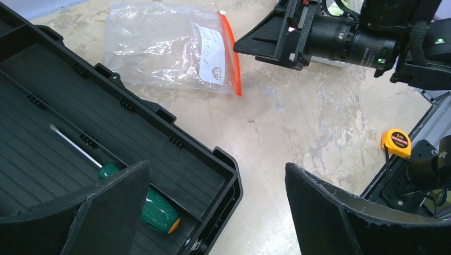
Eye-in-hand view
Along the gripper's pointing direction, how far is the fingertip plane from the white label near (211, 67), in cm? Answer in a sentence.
Measured along the approach axis, the fingertips are short of the white label near (211, 67) by 29.8 centimetres.
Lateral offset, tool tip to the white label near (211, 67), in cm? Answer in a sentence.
Compared with the fingertips, the white label near (211, 67) sits off to the side by 2.5 centimetres to the left.
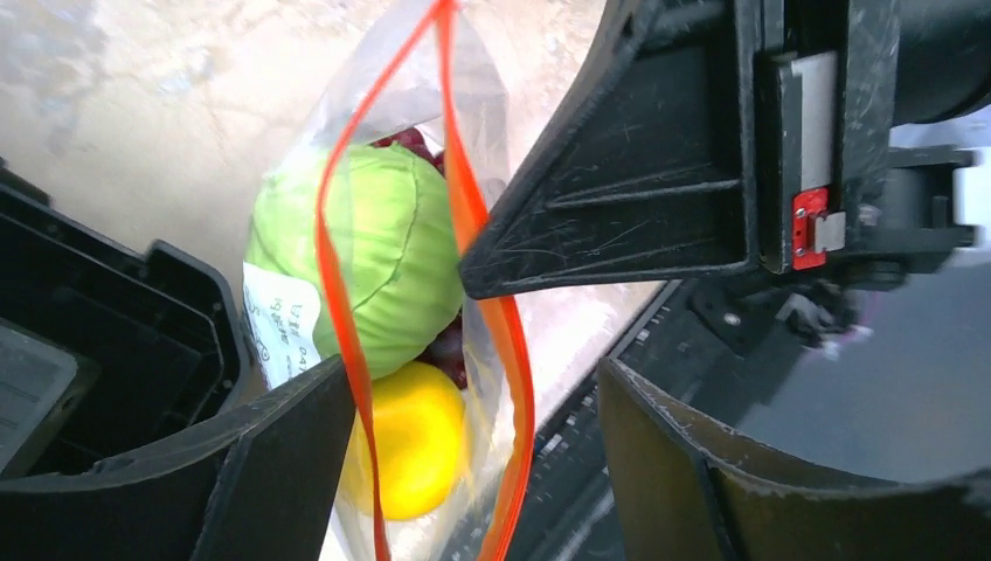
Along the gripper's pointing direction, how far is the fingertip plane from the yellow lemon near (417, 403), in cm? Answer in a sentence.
Measured along the approach axis, the fingertips are short of the yellow lemon near (417, 403) by 3.4 centimetres.
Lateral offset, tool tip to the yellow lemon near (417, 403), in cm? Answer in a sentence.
Compared with the fingertips, the yellow lemon near (417, 403) sits off to the side by 3.2 centimetres to the left.
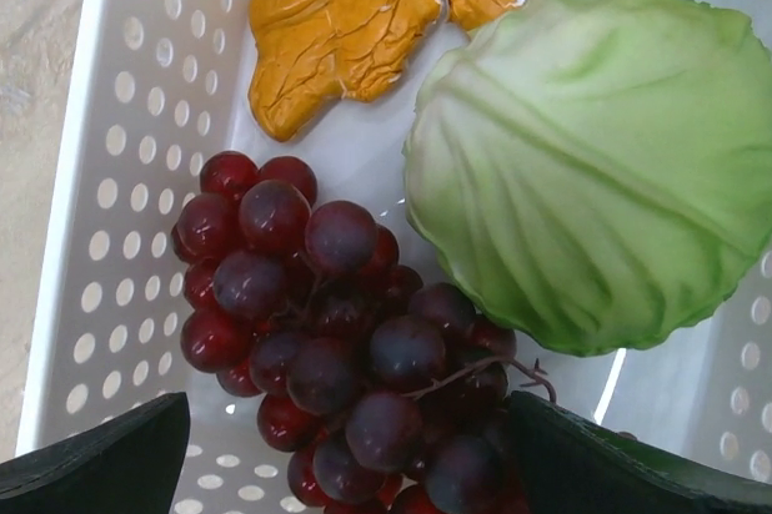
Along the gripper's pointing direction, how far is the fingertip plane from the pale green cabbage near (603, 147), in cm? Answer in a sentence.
Measured along the approach axis, the fingertips are short of the pale green cabbage near (603, 147) by 1.4 centimetres.
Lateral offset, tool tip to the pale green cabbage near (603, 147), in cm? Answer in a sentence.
Compared with the fingertips, the pale green cabbage near (603, 147) sits off to the side by 5.5 centimetres to the right.
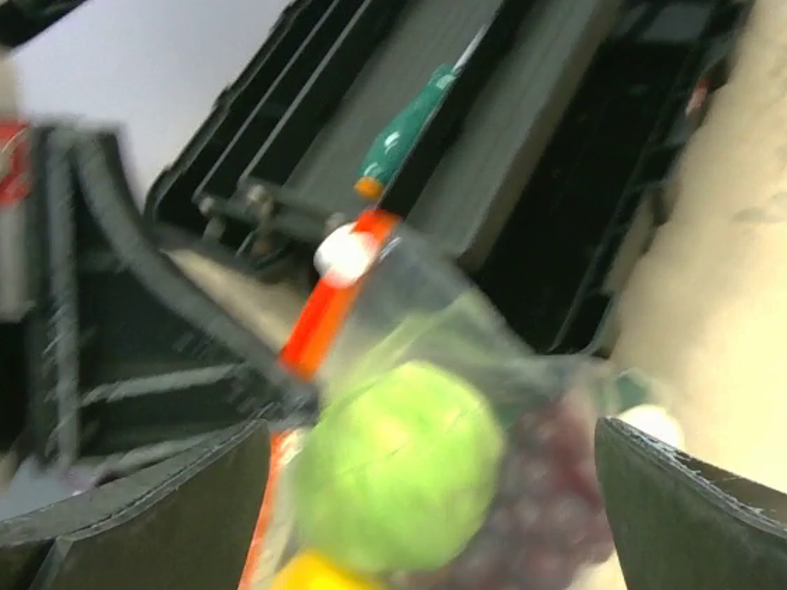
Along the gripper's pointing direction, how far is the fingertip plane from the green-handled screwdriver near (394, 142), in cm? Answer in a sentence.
Measured along the approach axis, the fingertips are short of the green-handled screwdriver near (394, 142) by 19.2 centimetres.
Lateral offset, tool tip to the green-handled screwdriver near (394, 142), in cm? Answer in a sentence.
Compared with the fingertips, the green-handled screwdriver near (394, 142) sits off to the side by 1.7 centimetres to the left.
